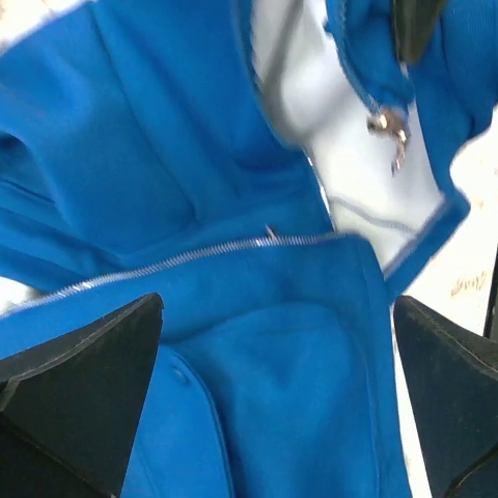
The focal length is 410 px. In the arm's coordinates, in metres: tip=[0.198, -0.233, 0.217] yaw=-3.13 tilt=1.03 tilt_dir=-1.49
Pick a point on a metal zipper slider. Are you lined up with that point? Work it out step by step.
Metal zipper slider: at (386, 123)
Going straight down, the gripper lands at: (309, 311)
Gap right in the picture ≈ 0.042 m
Gap up in the picture ≈ 0.069 m
Picture right, in the arm's axes = (cos(yaw), sin(yaw)) = (cos(-3.13), sin(-3.13)) = (-1.000, -0.012)
Picture up, in the arm's axes = (-sin(yaw), cos(yaw)) = (0.012, -1.000)
Move = gap right × picture right + gap up × picture up = 0.042 × (-1.000, -0.012) + 0.069 × (0.012, -1.000) = (-0.041, -0.070) m
New position = tip + move = (0.198, -0.233) + (-0.041, -0.070) = (0.157, -0.303) m
Distance to move = √((-0.041)² + (-0.070)²) = 0.081 m
Lined up (within 0.02 m)? 0.081 ≥ 0.02, so no
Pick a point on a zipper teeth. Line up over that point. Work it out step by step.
Zipper teeth: at (236, 246)
Going straight down, the gripper lands at: (309, 311)
Gap right in the picture ≈ -0.051 m
Gap up in the picture ≈ 0.046 m
Picture right, in the arm's axes = (cos(yaw), sin(yaw)) = (cos(-3.13), sin(-3.13)) = (-1.000, -0.012)
Picture up, in the arm's axes = (-sin(yaw), cos(yaw)) = (0.012, -1.000)
Move = gap right × picture right + gap up × picture up = -0.051 × (-1.000, -0.012) + 0.046 × (0.012, -1.000) = (0.052, -0.045) m
New position = tip + move = (0.198, -0.233) + (0.052, -0.045) = (0.250, -0.278) m
Distance to move = √(0.052² + (-0.045)²) = 0.069 m
Lined up already (within 0.02 m)? 0.069 ≥ 0.02, so no
